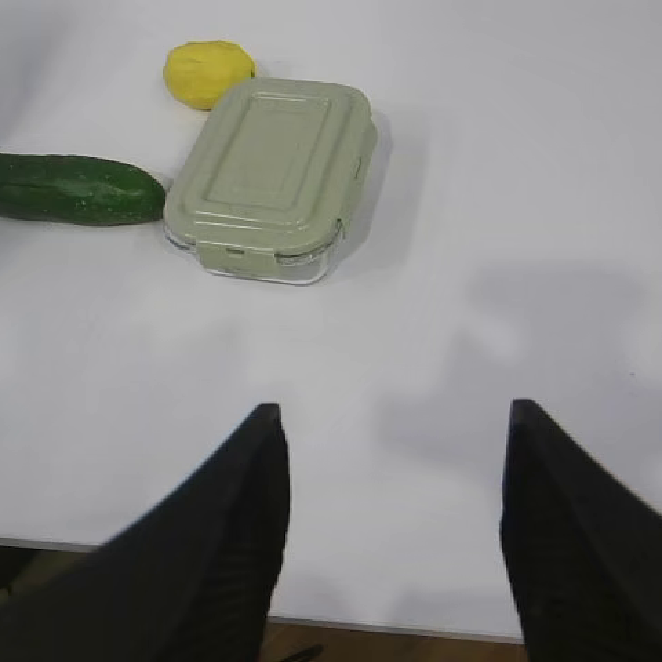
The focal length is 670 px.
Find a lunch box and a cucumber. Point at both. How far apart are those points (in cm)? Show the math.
Lunch box: pixel (271, 179), depth ≈ 40.3 cm
Cucumber: pixel (57, 188), depth ≈ 43.5 cm
Difference across the image ≈ 14.2 cm
Depth difference = 43.5 - 40.3 = 3.2 cm
Total distance = sqrt(difference across the image^2 + depth difference^2) = sqrt(14.2^2 + 3.2^2) = 14.6 cm
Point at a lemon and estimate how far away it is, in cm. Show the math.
Pixel: (208, 73)
Opposite edges: (171, 95), (237, 44)
Size in pixels = sqrt((237 - 171)^2 + (95 - 44)^2) = 83 px
Physical size ≈ 6.2 cm
Depth = focal length * physical size / size in pixels = 670 * 6.2 / 83 = 50.0 cm
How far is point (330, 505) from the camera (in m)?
0.35
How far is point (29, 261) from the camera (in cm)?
44.7
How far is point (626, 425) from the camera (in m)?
0.37
